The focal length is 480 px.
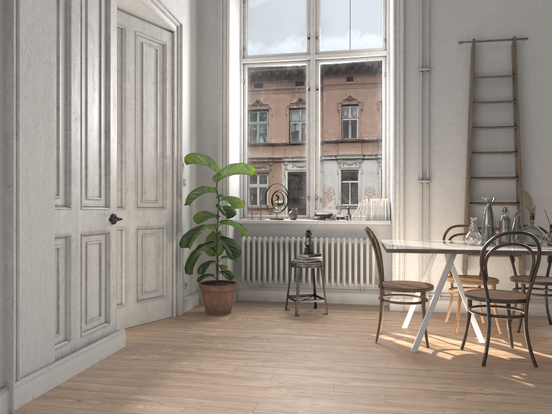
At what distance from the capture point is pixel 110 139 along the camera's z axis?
11.7 ft

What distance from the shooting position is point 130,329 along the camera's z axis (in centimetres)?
421

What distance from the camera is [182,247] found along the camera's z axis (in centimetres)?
464

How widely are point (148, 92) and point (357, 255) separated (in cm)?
272

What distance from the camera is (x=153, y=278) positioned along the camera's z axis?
454 centimetres

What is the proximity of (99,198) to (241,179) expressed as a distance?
2.53 meters

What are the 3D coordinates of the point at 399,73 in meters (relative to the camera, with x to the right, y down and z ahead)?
(1.30, -1.45, 5.03)

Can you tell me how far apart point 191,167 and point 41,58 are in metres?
2.51

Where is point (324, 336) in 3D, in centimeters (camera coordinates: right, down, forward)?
(40, 105, 401)

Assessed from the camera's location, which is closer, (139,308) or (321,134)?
(139,308)

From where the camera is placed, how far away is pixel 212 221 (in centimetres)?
539

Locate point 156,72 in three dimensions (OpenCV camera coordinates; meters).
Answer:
(-1.14, -1.32, 4.57)

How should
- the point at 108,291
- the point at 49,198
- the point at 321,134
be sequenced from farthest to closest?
the point at 321,134
the point at 108,291
the point at 49,198

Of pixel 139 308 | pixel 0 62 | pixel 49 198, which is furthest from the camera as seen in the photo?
pixel 139 308

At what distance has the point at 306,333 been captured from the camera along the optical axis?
4.07 m

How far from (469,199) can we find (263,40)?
3.03 m

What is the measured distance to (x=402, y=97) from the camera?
500 cm

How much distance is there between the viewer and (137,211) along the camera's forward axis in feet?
14.3

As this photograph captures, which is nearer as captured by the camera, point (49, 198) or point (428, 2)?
point (49, 198)

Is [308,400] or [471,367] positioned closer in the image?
[308,400]

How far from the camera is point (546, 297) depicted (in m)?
4.38

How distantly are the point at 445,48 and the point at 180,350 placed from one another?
12.9ft

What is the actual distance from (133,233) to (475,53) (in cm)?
384
